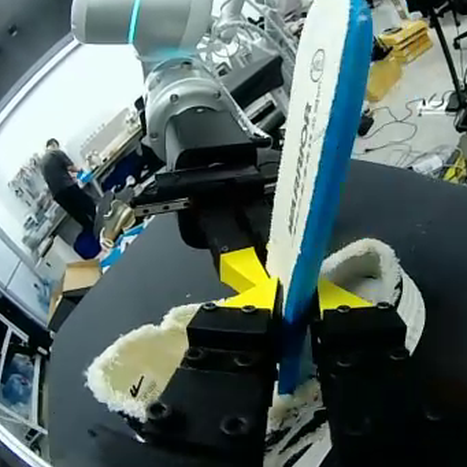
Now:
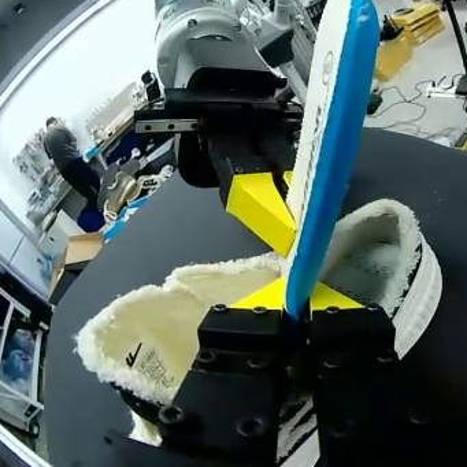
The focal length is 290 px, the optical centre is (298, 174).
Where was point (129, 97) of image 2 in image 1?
[123, 123]
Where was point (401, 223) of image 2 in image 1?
[383, 262]
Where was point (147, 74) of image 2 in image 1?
[139, 100]
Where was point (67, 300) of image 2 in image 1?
[68, 329]
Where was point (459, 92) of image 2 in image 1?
[449, 109]
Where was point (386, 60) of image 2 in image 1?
[377, 81]
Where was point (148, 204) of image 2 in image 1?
[144, 237]
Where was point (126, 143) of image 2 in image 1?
[121, 169]
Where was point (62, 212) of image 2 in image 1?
[58, 238]
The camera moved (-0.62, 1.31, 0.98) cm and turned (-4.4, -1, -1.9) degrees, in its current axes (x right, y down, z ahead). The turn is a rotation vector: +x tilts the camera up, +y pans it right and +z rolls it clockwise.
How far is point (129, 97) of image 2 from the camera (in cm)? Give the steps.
Same point in image 1: (123, 123)
Lens distortion: too large to triangulate
Estimated depth ≈ 377.8 cm
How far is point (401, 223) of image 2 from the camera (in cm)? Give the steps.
Same point in image 1: (383, 262)
Lens distortion: too large to triangulate
Estimated depth ≈ 14.7 cm
